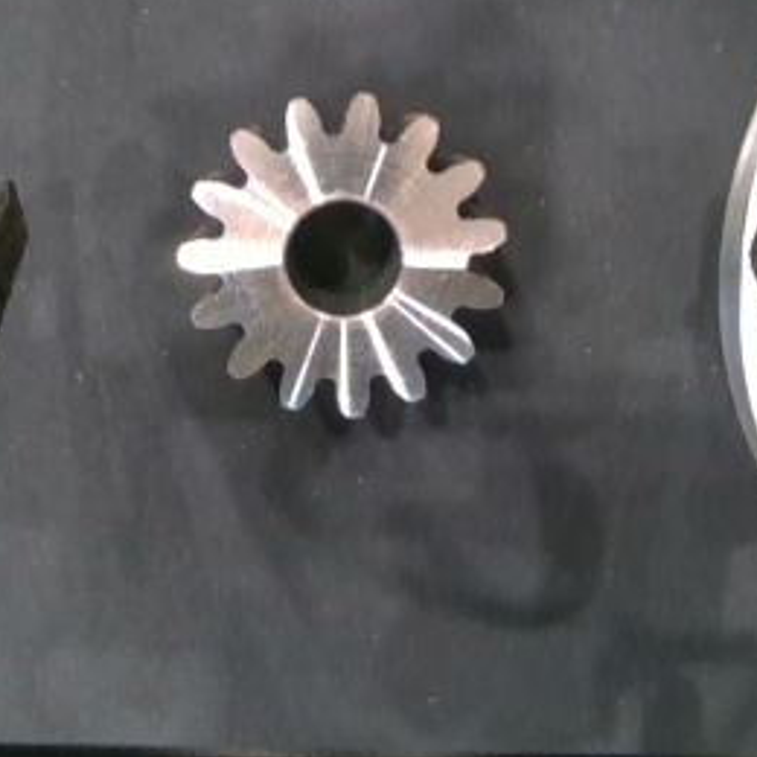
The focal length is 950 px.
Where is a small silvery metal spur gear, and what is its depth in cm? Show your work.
Pixel: (347, 246)
Opposite edges: (280, 362), (422, 117)
Size in the image = sqrt((422 - 280)**2 + (362 - 117)**2) = 283 px
Actual size ~ 3.7 cm
Depth = focal length * actual size / size in the image = 950 * 3.7 / 283 = 12.4 cm
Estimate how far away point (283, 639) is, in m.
0.158
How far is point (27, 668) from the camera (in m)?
0.159
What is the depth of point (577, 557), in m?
0.155
